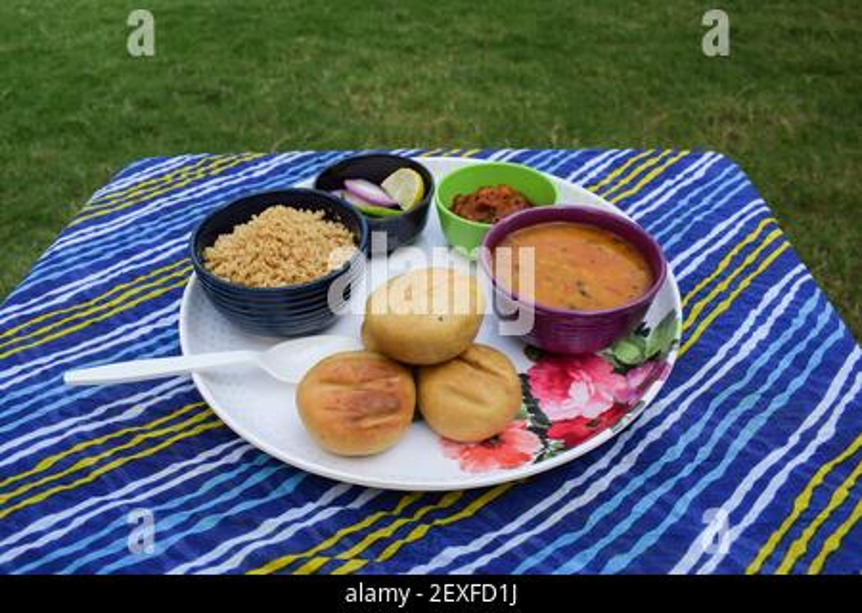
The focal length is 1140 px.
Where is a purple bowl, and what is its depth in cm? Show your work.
Pixel: (573, 320)
Edges: (483, 269), (654, 297)
Size in pixels = √((654 - 483)² + (297 - 269)²) = 173 px
True size ≈ 9.7 cm
Distance = focal length · true size / size in pixels = 1140 · 9.7 / 173 = 63.9 cm
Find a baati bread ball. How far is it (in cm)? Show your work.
Pixel: (424, 315)
Edges: (362, 332), (483, 299)
Size in pixels = √((483 - 362)² + (332 - 299)²) = 125 px
True size ≈ 6.7 cm
Distance = focal length · true size / size in pixels = 1140 · 6.7 / 125 = 61.1 cm
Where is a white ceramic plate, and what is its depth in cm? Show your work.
Pixel: (422, 445)
Edges: (200, 391), (663, 380)
Size in pixels = √((663 - 200)² + (391 - 380)²) = 463 px
True size ≈ 25.4 cm
Distance = focal length · true size / size in pixels = 1140 · 25.4 / 463 = 62.5 cm
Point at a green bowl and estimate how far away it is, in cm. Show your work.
Pixel: (485, 179)
Edges: (441, 221), (541, 173)
Size in pixels = √((541 - 441)² + (221 - 173)²) = 111 px
True size ≈ 7.5 cm
Distance = focal length · true size / size in pixels = 1140 · 7.5 / 111 = 77.0 cm
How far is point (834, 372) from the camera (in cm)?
65.6
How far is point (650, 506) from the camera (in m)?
0.594
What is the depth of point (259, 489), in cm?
61.0
